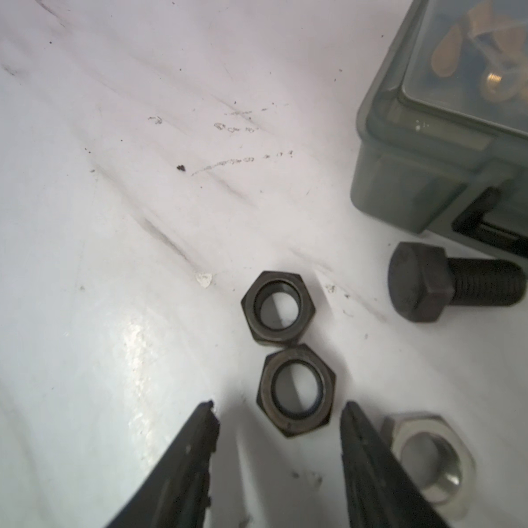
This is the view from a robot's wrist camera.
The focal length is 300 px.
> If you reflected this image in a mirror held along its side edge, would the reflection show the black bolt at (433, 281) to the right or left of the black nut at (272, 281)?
left
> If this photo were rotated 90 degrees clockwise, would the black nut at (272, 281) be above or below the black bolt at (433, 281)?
above
